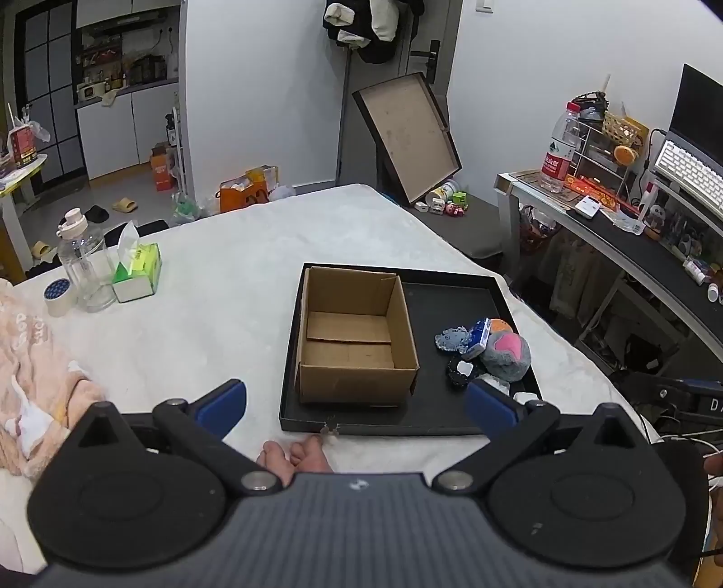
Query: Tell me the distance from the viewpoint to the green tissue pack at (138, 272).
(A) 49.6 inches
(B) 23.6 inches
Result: (B) 23.6 inches
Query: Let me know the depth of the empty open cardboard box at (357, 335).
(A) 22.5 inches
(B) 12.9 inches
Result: (A) 22.5 inches
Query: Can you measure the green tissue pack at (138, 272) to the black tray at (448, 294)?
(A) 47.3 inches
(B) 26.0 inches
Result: (B) 26.0 inches
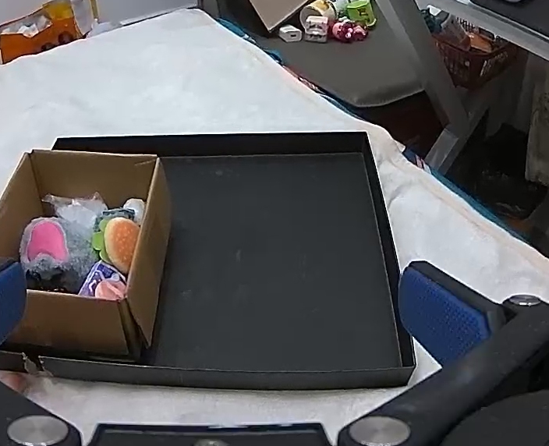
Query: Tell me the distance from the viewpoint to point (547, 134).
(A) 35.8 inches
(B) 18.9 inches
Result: (A) 35.8 inches
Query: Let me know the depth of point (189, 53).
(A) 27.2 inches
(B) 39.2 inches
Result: (B) 39.2 inches
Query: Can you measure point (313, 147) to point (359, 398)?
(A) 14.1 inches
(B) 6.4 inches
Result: (A) 14.1 inches
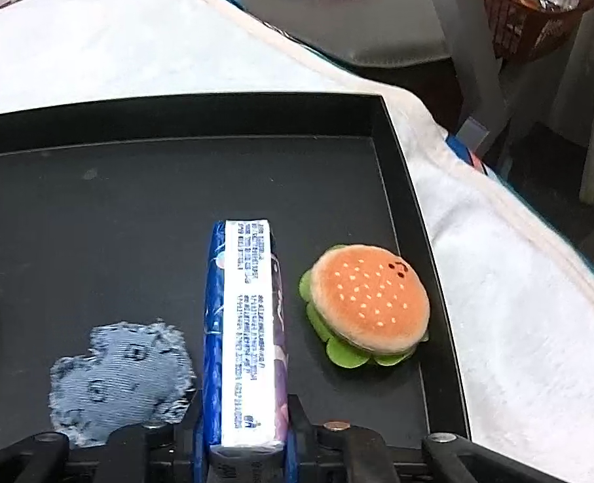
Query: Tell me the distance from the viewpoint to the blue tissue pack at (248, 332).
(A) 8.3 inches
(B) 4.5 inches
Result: (B) 4.5 inches
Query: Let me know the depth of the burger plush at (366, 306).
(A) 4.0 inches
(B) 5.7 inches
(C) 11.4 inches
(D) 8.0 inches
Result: (D) 8.0 inches
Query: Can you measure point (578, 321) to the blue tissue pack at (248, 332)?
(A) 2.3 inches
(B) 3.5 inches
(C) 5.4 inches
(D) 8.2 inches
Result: (D) 8.2 inches
